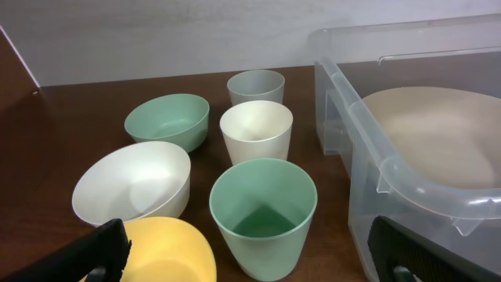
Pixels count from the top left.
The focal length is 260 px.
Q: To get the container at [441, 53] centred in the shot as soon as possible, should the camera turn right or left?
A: right
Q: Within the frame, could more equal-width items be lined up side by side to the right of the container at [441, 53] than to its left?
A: no
